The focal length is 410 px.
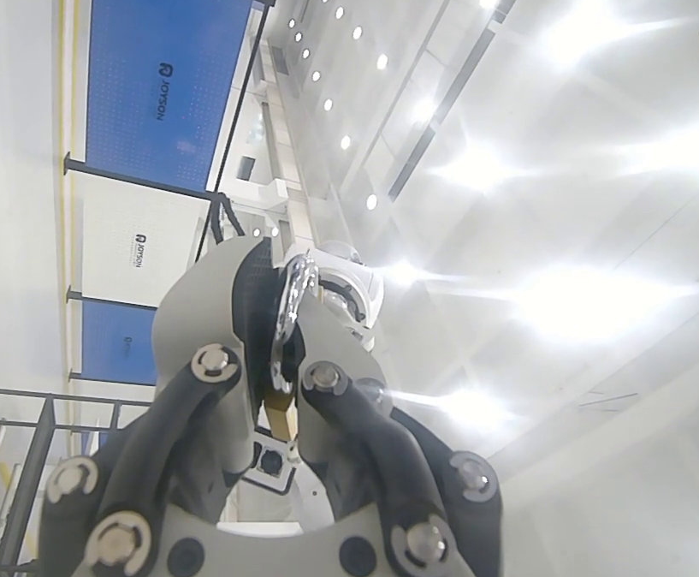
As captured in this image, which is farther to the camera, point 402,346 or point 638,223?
point 402,346

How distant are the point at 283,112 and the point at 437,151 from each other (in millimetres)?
4758

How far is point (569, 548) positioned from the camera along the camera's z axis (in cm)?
323.0

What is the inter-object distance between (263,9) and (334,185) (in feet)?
18.070

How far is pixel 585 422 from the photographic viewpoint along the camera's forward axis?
10.969 ft

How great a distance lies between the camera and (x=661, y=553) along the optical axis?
2.737m

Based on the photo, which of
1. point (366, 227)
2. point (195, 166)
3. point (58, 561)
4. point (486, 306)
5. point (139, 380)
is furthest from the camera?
point (366, 227)

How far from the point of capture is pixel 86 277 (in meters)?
3.613

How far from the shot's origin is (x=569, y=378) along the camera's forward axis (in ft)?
11.584

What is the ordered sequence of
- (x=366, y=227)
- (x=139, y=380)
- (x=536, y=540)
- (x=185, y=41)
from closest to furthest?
(x=185, y=41) → (x=536, y=540) → (x=139, y=380) → (x=366, y=227)

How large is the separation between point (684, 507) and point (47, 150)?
4.644 meters

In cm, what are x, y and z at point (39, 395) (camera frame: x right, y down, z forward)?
(-158.5, 55.8, 187.5)

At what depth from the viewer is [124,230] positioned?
3321mm

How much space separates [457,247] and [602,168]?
1638 millimetres

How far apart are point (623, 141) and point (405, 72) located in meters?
4.077

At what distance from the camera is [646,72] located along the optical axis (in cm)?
336.1

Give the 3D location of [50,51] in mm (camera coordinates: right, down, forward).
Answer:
(-1758, -1412, 2091)

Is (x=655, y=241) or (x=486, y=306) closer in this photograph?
(x=655, y=241)

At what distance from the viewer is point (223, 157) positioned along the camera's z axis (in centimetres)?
307.2

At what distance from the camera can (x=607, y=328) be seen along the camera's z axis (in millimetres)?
3347

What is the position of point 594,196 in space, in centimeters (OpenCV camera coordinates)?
(200.4, -75.8, 361.3)

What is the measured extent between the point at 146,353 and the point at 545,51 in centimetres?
537.5
